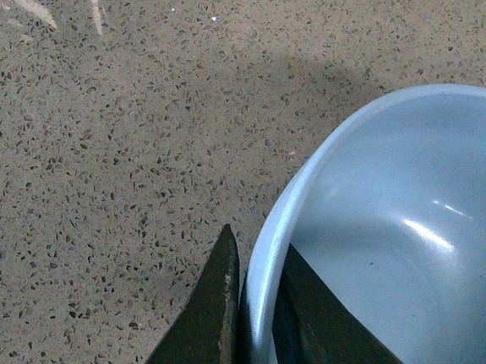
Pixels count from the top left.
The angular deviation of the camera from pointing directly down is 18°.
